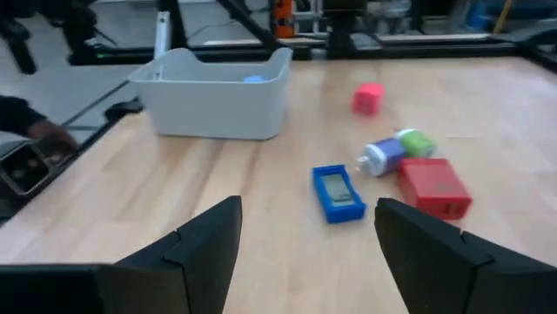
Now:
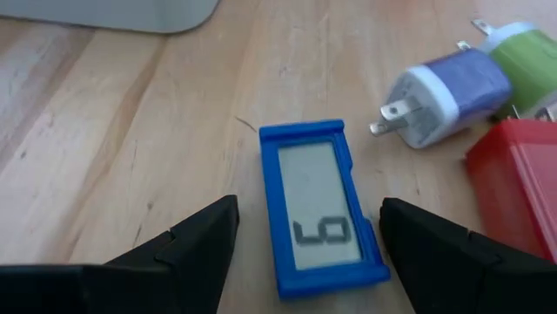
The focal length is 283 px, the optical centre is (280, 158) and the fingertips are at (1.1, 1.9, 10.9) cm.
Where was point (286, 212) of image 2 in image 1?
[327, 193]
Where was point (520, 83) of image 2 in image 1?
[410, 149]
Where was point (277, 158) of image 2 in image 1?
[322, 177]
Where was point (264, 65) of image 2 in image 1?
[309, 150]
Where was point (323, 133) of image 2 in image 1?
[337, 169]
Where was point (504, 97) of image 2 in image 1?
[404, 154]
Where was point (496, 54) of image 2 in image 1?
[402, 140]
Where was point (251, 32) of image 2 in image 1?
[300, 138]
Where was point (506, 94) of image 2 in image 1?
[405, 153]
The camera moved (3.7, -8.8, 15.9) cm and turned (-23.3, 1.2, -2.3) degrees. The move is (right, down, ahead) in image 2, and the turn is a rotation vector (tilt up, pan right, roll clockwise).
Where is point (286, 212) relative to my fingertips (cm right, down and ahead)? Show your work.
Match in image 1: (327, 193)
Lens distortion: small
Without the rotation = (327, 193) rotated by (23.3, -1.2, 2.3) degrees = (323, 77)
Shift in y = 77 - 212 = -135 px
Pixels from centre = 77 - 158 = -81 px
Depth = (focal length × move down - pixels from centre × move ahead) / shift = (283 × (-8.8) - (-81) × 15.9) / (-135) = (-2490.4 - (-1287.9)) / (-135) = -1202.5 / (-135) = 8.9 cm
Right of the camera = (x - centre x) × depth / focal length = (286 - 280) × 8.9 / 283 = 0.2 cm
Down from the camera = (y - centre y) × depth / focal length = (212 - 158) × 8.9 / 283 = 1.7 cm
Offset = (right, down, depth) - fingertips = (0.2, 1.7, 8.9) - (1.1, 1.9, 10.9) = (-0.9, -0.2, -2.0) cm
Between the fingers? yes
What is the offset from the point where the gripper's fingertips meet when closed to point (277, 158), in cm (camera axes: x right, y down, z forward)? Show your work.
Match in image 1: (322, 177)
Lens distortion: small
Without the rotation = (322, 177) rotated by (23.3, -1.2, 2.3) degrees = (320, 60)
Shift in y = 60 - 158 = -98 px
Pixels from centre = 60 - 158 = -98 px
Depth = (focal length × move down - pixels from centre × move ahead) / shift = (283 × (-8.8) - (-98) × 15.9) / (-98) = (-2490.4 - (-1558.2)) / (-98) = -932.2 / (-98) = 9.5 cm
Right of the camera = (x - centre x) × depth / focal length = (277 - 280) × 9.5 / 283 = -0.1 cm
Down from the camera = (y - centre y) × depth / focal length = (158 - 158) × 9.5 / 283 = 0.0 cm
Offset = (right, down, depth) - fingertips = (-0.1, 0.0, 9.5) - (1.1, 1.9, 10.9) = (-1.2, -1.9, -1.4) cm
Between the fingers? no
